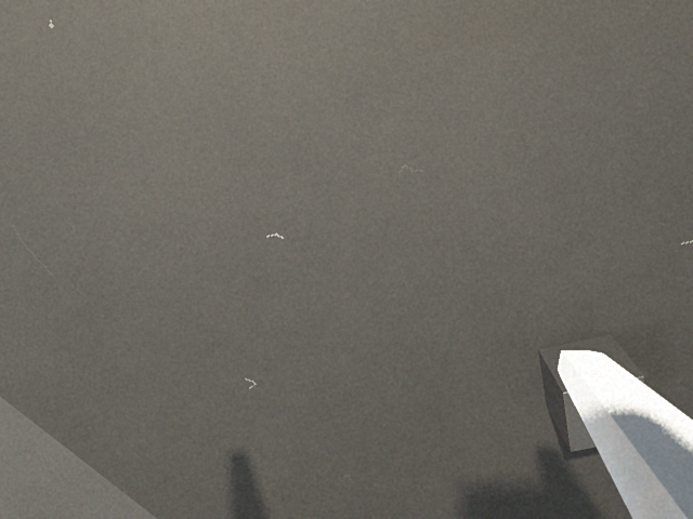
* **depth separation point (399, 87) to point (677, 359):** 4.7cm
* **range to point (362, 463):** 26.4cm
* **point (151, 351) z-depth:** 23.8cm
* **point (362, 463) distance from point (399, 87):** 16.3cm
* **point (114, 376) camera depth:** 24.3cm
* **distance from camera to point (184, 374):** 24.3cm
